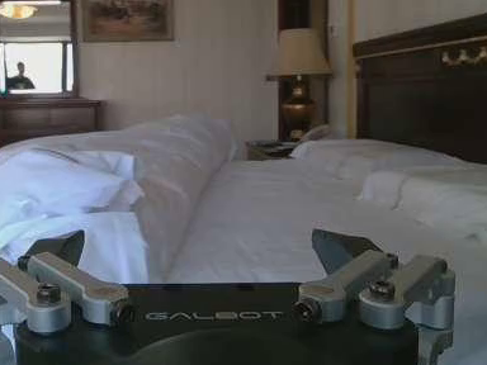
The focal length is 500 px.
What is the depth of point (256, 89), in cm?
452.8
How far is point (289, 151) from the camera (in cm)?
284.5
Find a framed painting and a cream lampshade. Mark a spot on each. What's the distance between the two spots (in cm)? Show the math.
Framed painting: at (126, 5), depth ≈ 439.5 cm
Cream lampshade: at (301, 56), depth ≈ 311.2 cm
Offset in the image plane ≈ 135.5 cm
Depth offset = 439.5 - 311.2 = 128.3 cm
Distance = √(offset in the image plane² + depth offset²) = √(135.5² + 128.3²) = 186.6 cm
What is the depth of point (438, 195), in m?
1.350
